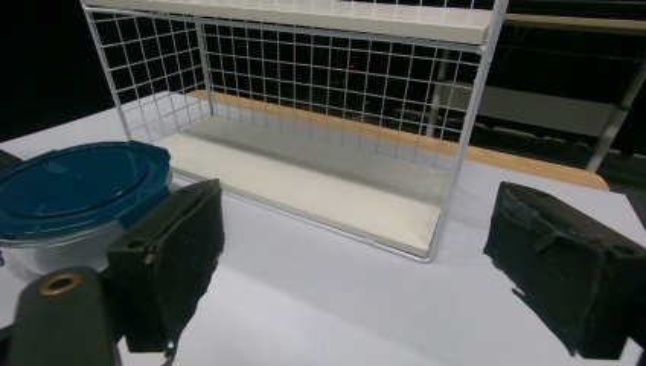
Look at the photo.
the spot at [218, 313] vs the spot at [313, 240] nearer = spot at [218, 313]
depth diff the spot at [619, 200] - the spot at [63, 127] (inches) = -5.3
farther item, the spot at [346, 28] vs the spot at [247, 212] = spot at [247, 212]
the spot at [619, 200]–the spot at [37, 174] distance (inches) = 24.8
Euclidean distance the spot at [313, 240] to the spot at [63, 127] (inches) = 19.2
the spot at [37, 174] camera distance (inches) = 11.6
